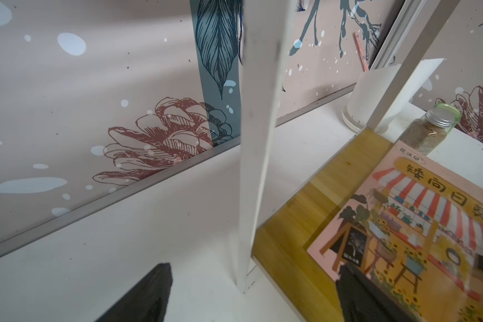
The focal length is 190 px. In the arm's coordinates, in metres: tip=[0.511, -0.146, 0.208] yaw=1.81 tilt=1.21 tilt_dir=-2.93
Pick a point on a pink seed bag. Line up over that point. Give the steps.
Pink seed bag: at (424, 226)
Going straight down, the gripper lands at: (244, 316)
Gap right in the picture ~ 0.137 m
Gap up in the picture ~ 0.040 m
Picture right, in the arm's axes = (cos(yaw), sin(yaw)) = (cos(1.81), sin(1.81)) = (-0.237, 0.972)
Picture up, in the arm's axes = (-sin(yaw), cos(yaw)) = (-0.972, -0.237)
Move = gap right * picture right + gap up * picture up = 0.137 * (-0.237, 0.972) + 0.040 * (-0.972, -0.237) = (-0.071, 0.124) m
New position = tip + move = (0.511, -0.146) + (-0.071, 0.124) = (0.440, -0.022) m
Distance to move = sqrt((-0.071)**2 + 0.124**2) = 0.143 m
Lined up before the move (within 0.02 m)? 0.143 >= 0.02, so no
